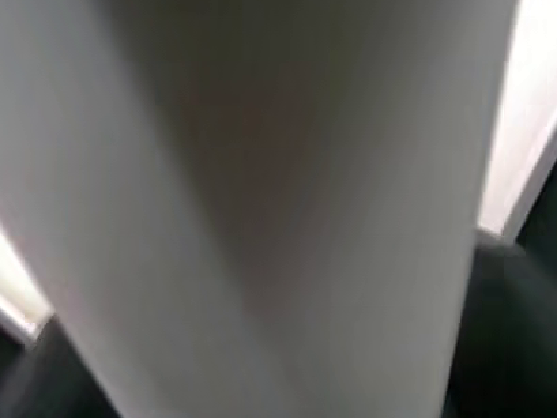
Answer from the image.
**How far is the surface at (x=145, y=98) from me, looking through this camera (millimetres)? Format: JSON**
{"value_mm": 45}

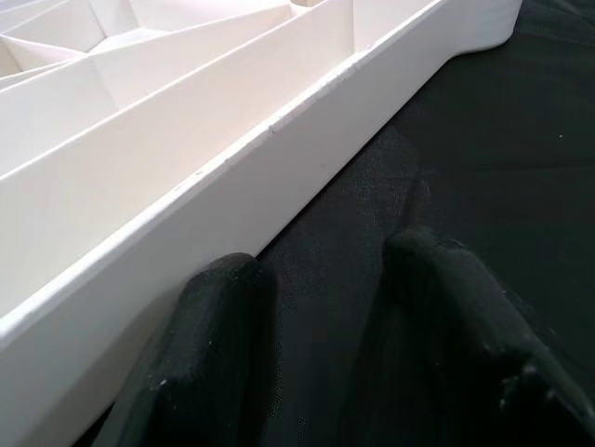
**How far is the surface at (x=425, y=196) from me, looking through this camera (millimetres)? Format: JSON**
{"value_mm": 123}

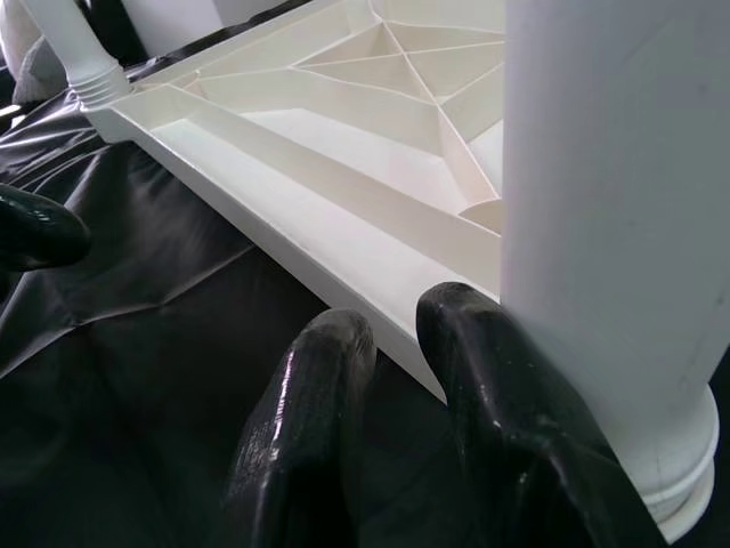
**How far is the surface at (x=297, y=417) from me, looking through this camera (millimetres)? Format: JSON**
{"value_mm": 61}

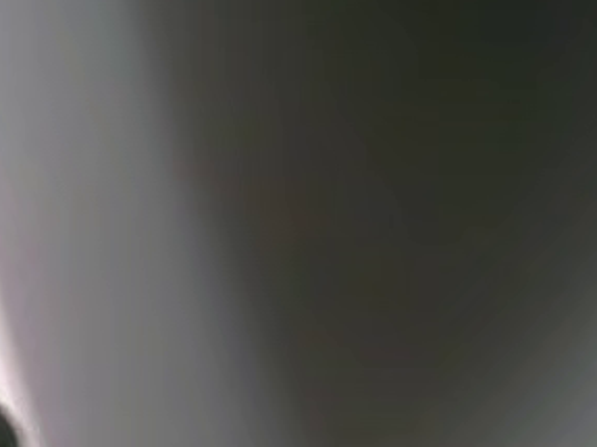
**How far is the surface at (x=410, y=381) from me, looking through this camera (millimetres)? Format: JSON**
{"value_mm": 70}

